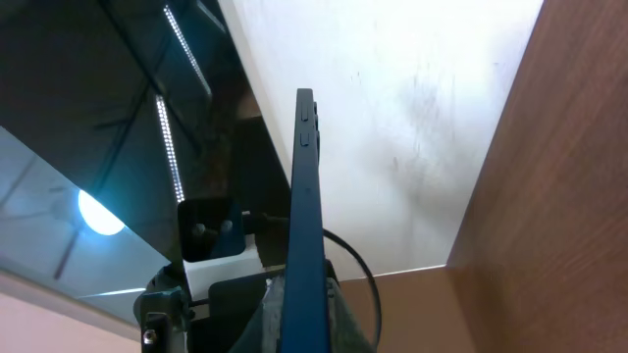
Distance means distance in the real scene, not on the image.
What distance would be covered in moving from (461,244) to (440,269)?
0.705 ft

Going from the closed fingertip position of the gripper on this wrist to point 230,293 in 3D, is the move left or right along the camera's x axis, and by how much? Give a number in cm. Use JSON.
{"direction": "left", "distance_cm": 5.1}

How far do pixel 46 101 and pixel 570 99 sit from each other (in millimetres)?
670

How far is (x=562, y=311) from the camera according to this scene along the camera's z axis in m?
0.44

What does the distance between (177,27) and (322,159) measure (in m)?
0.32

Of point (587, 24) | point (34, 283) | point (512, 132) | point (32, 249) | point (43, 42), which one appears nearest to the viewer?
point (587, 24)

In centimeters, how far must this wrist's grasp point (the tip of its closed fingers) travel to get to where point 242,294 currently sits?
12.3

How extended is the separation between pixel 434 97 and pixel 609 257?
290mm

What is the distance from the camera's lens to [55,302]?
2.337ft

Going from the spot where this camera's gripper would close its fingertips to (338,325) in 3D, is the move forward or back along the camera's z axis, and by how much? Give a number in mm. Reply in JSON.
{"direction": "back", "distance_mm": 31}

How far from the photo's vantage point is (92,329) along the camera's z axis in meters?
0.76

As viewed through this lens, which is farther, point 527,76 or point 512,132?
point 512,132

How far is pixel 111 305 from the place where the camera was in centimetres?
81.9

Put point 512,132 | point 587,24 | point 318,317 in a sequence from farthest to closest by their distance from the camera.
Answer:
1. point 512,132
2. point 587,24
3. point 318,317

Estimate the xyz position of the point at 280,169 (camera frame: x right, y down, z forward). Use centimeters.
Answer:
(-5.7, -1.1, 58.4)

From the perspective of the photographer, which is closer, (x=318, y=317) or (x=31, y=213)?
(x=318, y=317)

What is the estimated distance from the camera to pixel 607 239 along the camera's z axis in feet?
1.13

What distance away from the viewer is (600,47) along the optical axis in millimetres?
318

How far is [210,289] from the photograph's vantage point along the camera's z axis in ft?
0.66

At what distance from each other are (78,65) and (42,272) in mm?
584

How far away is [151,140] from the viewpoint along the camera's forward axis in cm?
50.8

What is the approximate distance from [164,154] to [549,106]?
57.0cm

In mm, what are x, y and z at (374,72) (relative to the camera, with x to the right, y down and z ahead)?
(90, -147, 454)

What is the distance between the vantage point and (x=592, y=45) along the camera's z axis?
0.33 m

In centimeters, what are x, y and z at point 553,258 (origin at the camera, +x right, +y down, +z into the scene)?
(33.8, 11.6, 43.9)

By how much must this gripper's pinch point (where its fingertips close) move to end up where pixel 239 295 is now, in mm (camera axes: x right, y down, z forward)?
(-45, 42, 107)

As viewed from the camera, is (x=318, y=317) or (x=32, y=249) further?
(x=32, y=249)
